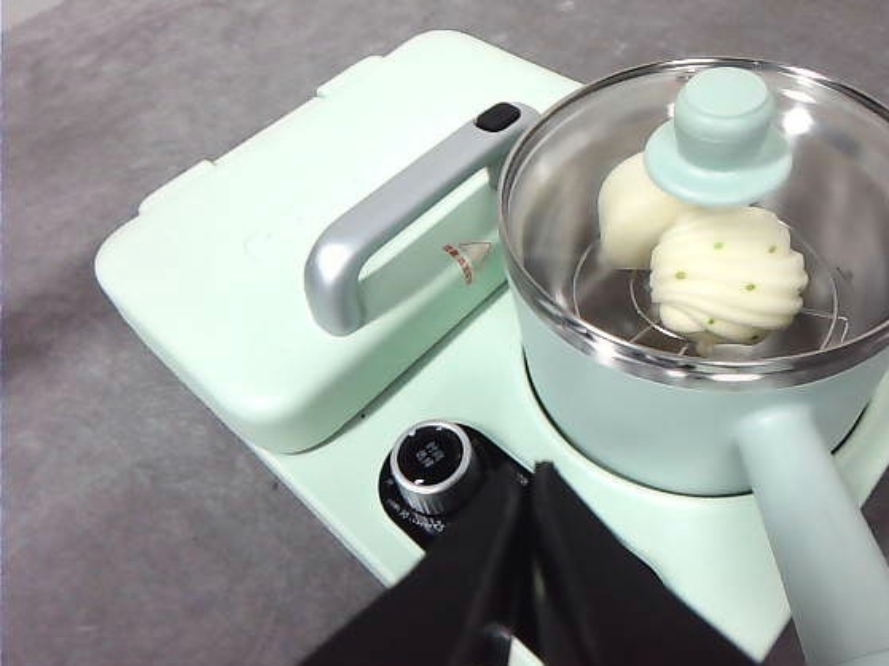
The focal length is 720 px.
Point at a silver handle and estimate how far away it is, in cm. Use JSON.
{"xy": [480, 144], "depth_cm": 32.3}
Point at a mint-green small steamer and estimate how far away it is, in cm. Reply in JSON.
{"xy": [741, 418], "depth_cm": 23.2}
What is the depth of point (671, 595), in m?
0.08
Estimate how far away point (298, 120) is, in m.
0.41
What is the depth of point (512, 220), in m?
0.27
